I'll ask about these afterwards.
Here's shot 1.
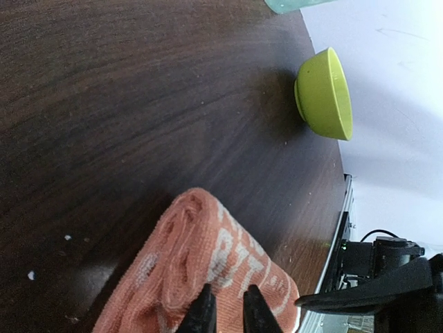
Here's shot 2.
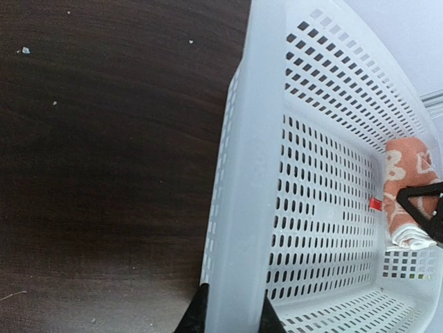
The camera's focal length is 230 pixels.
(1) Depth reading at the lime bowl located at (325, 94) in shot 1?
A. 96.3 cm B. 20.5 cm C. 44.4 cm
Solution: B. 20.5 cm
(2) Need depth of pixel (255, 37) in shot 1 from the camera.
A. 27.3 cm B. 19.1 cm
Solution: B. 19.1 cm
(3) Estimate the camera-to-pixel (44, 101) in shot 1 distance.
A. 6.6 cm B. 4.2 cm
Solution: A. 6.6 cm
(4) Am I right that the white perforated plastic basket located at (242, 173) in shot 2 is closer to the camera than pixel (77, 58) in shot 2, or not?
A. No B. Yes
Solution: B. Yes
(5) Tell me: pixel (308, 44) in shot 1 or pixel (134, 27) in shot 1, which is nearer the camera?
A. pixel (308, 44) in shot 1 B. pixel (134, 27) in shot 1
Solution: B. pixel (134, 27) in shot 1
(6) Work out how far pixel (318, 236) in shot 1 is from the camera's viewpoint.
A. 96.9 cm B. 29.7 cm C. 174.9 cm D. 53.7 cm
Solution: B. 29.7 cm
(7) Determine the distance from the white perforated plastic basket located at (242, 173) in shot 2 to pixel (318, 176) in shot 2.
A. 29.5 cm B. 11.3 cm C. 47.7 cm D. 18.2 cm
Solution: D. 18.2 cm
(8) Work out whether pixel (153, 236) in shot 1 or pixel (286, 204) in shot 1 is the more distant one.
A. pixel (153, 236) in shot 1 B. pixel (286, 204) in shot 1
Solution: B. pixel (286, 204) in shot 1
